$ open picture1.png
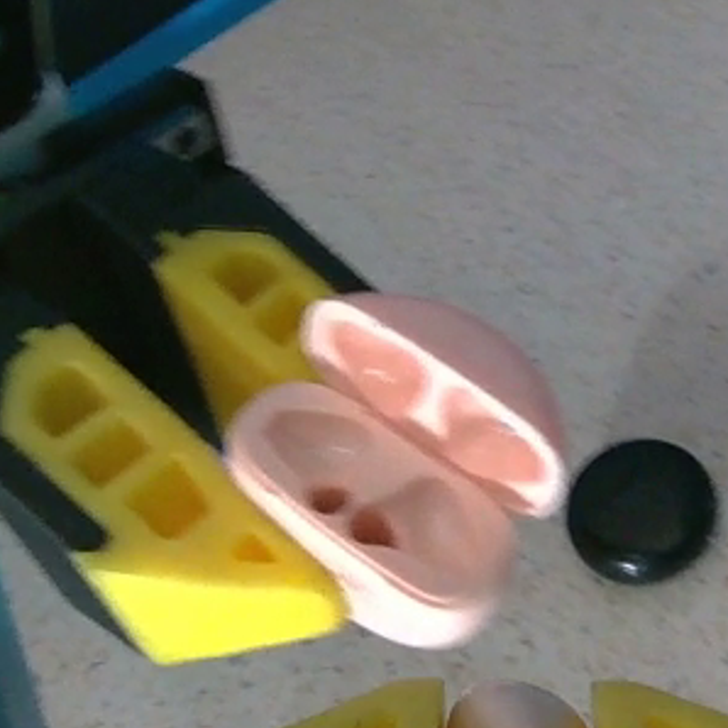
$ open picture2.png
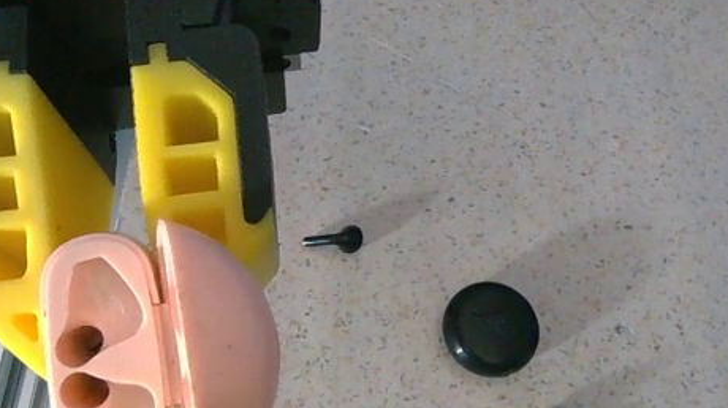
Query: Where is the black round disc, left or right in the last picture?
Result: right
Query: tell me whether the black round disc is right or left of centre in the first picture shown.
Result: right
